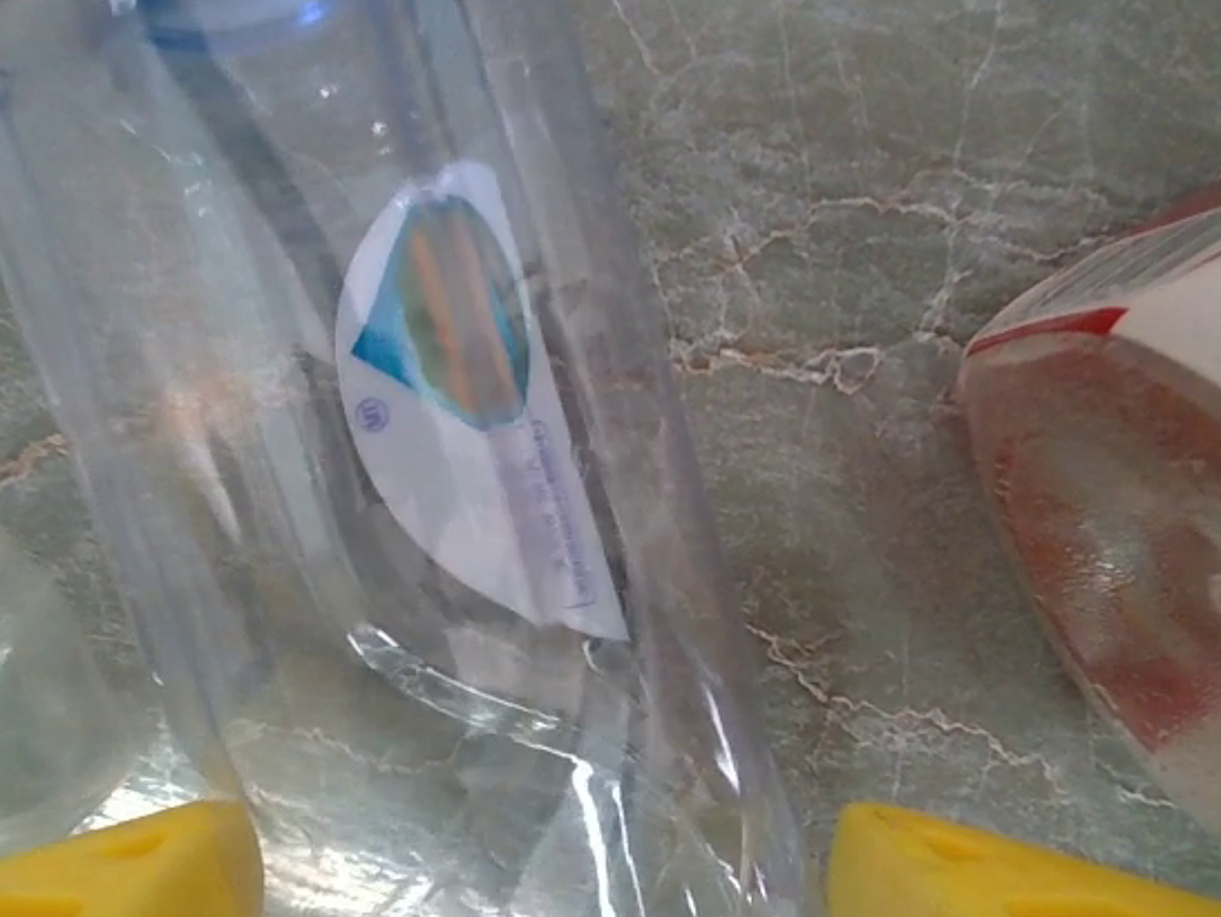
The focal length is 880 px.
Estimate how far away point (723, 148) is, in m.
0.109
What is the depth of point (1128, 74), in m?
0.106
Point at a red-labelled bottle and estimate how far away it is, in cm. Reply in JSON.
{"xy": [1137, 499], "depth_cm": 8.4}
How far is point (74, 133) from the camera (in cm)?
11.1
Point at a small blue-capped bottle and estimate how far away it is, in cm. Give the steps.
Position in the image: (423, 499)
Opposite edges: (130, 611), (687, 446)
Size in pixels = √((687 − 130)² + (611 − 446)²) = 581 px
Physical size ≈ 7.9 cm
Distance from the camera = focal length × physical size ÷ size in pixels = 880 × 7.9 ÷ 581 = 12.0 cm
